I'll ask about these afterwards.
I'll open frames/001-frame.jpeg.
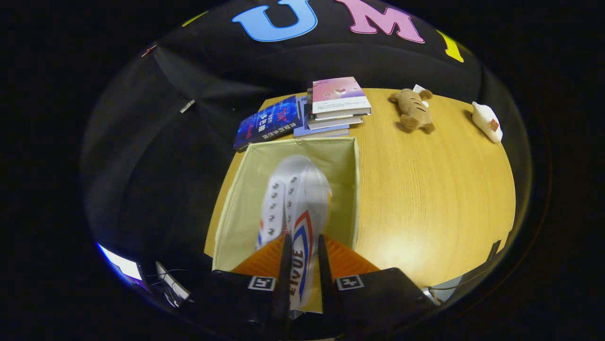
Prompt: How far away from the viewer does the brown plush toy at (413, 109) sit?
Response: 345 mm

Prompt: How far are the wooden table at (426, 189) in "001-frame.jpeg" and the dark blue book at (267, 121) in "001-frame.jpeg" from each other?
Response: 537 mm

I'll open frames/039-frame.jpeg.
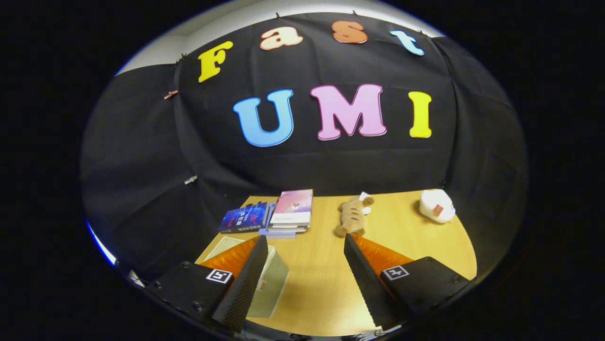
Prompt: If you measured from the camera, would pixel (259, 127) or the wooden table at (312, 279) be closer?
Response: the wooden table at (312, 279)

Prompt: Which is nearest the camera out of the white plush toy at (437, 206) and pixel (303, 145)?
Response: the white plush toy at (437, 206)

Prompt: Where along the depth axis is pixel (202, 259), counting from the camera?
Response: 478 mm

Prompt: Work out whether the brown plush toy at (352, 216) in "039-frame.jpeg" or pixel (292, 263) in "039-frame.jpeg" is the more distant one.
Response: the brown plush toy at (352, 216) in "039-frame.jpeg"

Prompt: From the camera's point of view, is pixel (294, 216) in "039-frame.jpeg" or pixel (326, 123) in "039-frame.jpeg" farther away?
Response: pixel (326, 123) in "039-frame.jpeg"

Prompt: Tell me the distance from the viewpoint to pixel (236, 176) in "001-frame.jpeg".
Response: 256 mm

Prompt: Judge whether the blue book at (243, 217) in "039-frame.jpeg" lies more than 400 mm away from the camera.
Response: yes

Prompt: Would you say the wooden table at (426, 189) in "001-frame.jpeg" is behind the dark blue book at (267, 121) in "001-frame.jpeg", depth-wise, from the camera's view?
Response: no

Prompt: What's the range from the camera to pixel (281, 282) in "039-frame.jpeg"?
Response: 371 mm

